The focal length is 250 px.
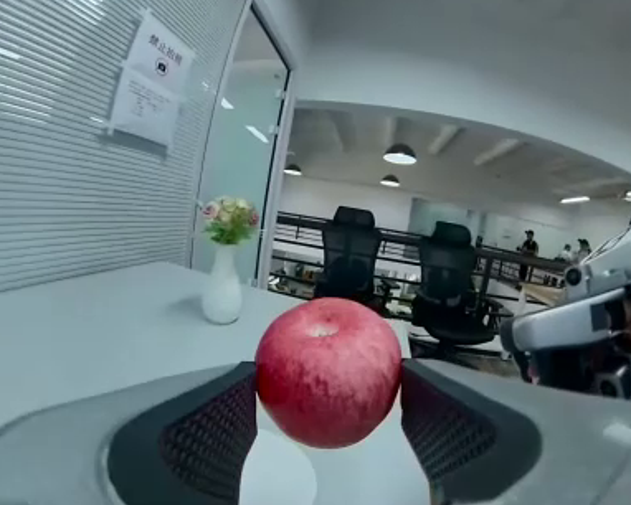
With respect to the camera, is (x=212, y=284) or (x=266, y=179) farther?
(x=266, y=179)

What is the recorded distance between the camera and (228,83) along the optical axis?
4.286ft

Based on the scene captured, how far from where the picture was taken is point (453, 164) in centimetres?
360.5

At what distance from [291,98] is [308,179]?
204.0 centimetres

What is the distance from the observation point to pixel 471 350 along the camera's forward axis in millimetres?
1896

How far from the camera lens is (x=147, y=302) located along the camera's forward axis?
25.03 inches

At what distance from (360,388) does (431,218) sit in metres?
4.236

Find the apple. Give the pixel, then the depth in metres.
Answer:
(327, 372), 0.085 metres

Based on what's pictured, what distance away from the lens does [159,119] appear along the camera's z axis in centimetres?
88.8

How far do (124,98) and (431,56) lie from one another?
2539 millimetres

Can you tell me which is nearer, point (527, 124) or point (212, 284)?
point (212, 284)

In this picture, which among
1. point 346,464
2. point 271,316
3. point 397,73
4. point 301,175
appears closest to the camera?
point 346,464

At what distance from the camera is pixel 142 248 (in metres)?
0.979

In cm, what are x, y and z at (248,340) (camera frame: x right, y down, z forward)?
(-15.6, 20.5, 55.7)

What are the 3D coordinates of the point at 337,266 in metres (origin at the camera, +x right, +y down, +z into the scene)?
(0.193, 0.124, 2.157)

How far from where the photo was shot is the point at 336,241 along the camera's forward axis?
2170mm

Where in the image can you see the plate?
[278, 484]

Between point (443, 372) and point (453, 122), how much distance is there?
2.642m

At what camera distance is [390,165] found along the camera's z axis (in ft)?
12.611
